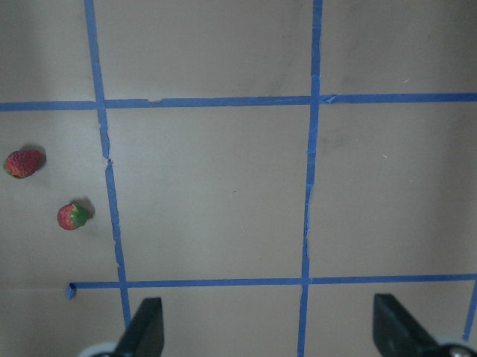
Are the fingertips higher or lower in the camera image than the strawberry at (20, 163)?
lower
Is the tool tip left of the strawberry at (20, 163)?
no
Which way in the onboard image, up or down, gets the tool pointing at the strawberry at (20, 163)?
up
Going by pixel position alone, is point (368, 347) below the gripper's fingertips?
yes
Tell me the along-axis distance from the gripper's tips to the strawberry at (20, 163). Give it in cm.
22.7 centimetres
